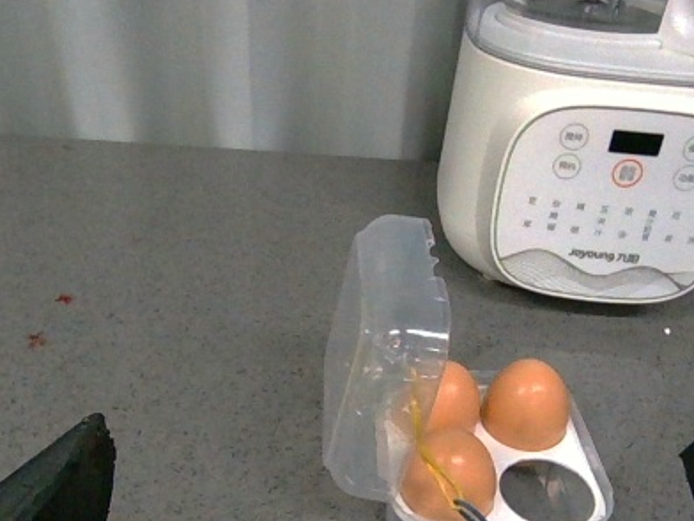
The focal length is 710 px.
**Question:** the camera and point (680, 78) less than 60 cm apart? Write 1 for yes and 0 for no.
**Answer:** 1

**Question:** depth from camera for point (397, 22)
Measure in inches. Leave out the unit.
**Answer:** 27

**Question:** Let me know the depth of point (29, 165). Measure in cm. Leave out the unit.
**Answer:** 70

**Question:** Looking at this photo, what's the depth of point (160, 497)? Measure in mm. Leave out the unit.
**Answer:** 342

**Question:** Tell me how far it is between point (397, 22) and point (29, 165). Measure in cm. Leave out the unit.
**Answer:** 39

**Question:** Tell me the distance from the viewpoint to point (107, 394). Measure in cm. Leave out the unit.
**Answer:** 41

